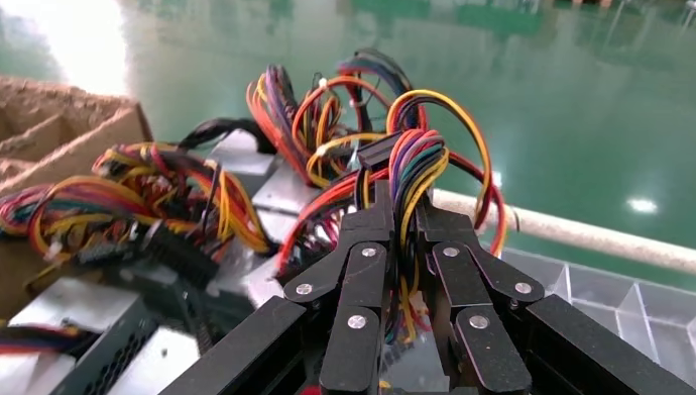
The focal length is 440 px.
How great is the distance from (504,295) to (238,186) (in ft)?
0.77

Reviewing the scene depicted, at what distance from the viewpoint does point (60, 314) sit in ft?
0.90

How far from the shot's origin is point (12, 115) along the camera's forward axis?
0.47 m

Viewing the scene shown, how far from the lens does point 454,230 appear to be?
0.13m

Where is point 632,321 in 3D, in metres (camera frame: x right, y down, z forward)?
(0.302, 0.132, 0.449)

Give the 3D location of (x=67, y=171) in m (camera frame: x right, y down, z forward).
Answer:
(-0.223, -0.021, 0.360)

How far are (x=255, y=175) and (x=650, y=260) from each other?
0.43m

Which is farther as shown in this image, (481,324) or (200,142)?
(200,142)

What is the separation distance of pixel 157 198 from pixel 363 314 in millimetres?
262

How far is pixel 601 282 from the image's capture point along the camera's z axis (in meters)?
0.46

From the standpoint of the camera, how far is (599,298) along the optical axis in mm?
467

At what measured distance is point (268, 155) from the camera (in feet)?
1.40

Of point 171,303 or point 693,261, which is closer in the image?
point 171,303

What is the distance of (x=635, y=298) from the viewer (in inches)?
17.52

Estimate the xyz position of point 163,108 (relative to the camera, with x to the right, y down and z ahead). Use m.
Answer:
(-1.041, -0.504, 2.542)

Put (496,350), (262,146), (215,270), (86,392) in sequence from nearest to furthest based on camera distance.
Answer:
(496,350), (86,392), (215,270), (262,146)

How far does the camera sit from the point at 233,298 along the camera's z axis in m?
0.30

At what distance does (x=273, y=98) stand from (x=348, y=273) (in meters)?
0.31

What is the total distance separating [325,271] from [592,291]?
45.7 centimetres

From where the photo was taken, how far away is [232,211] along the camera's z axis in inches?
11.50

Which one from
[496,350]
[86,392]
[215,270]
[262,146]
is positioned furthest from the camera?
[262,146]

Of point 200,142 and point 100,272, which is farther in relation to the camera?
point 200,142

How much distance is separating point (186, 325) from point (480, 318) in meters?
0.29
